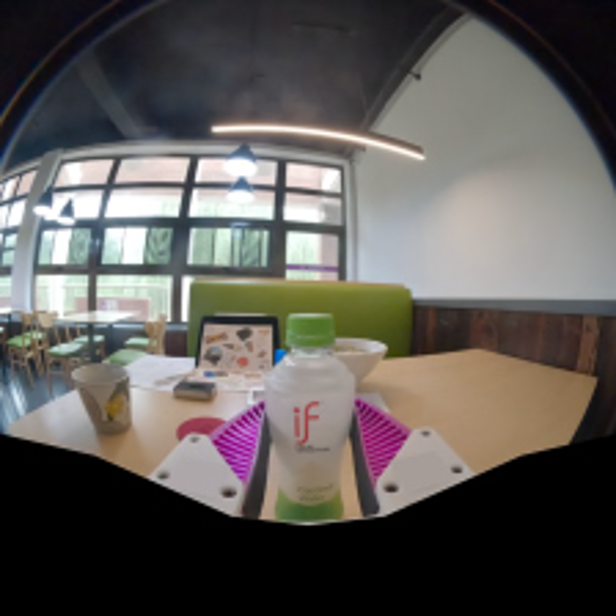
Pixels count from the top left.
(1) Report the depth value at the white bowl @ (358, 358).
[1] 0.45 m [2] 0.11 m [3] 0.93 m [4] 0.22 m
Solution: [1] 0.45 m
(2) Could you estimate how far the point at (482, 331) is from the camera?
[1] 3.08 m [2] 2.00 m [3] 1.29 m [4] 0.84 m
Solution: [4] 0.84 m
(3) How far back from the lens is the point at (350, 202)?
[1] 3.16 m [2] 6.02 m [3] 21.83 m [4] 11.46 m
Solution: [1] 3.16 m
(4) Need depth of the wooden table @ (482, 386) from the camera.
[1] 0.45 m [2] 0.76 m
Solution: [1] 0.45 m
